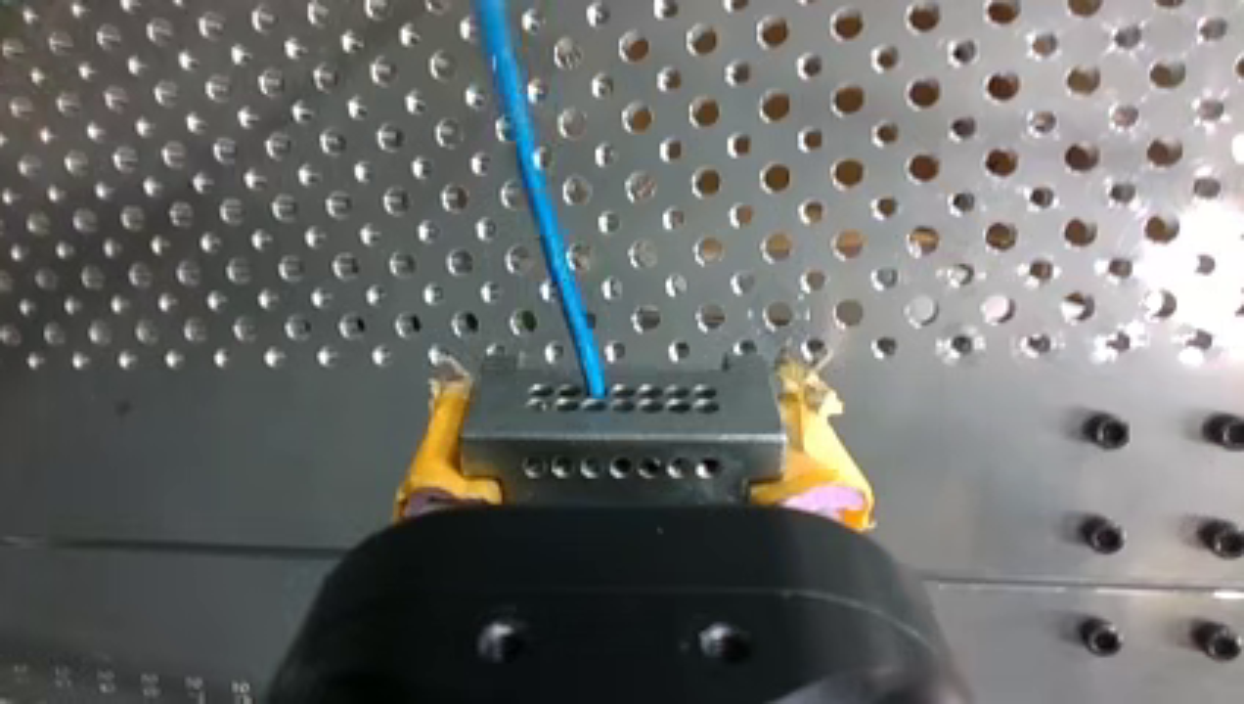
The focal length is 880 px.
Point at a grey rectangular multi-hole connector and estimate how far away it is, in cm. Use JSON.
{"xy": [676, 441], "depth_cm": 11.6}
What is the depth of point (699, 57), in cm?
25.4
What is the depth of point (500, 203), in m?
0.274
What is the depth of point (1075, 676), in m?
0.257
